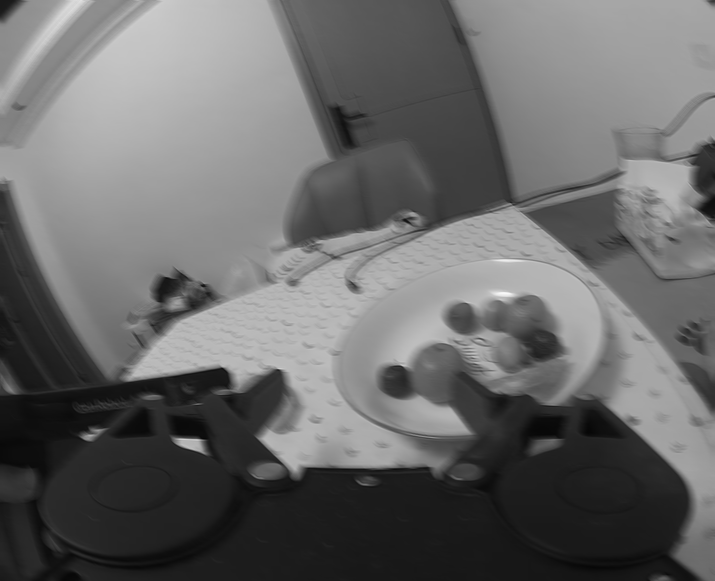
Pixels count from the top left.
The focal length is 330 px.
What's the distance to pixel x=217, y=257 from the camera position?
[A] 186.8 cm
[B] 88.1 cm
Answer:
[A]
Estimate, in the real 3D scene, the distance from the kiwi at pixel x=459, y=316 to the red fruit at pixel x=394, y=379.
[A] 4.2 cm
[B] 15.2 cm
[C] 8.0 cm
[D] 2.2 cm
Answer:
[C]
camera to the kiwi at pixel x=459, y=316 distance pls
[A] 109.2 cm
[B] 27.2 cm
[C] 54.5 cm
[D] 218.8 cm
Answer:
[B]
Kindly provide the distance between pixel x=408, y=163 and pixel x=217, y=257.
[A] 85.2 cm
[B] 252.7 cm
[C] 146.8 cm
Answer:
[C]
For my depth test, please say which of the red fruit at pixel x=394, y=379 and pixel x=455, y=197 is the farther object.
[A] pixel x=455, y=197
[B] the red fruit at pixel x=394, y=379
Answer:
[A]
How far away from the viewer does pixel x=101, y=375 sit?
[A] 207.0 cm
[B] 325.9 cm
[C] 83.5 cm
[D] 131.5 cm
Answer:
[A]
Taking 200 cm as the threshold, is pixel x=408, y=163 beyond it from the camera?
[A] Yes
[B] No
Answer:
[B]
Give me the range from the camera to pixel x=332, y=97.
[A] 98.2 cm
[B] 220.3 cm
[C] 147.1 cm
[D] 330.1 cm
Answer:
[C]
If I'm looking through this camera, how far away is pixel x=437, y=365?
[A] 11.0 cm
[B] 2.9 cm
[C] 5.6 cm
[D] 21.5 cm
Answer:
[D]
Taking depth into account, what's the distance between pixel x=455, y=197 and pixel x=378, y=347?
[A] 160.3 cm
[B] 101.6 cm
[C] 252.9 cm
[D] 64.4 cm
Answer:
[A]
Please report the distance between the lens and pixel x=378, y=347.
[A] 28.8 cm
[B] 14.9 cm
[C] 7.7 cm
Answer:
[A]
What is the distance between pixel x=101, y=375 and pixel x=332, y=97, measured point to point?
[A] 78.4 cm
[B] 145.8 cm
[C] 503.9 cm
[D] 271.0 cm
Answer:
[D]
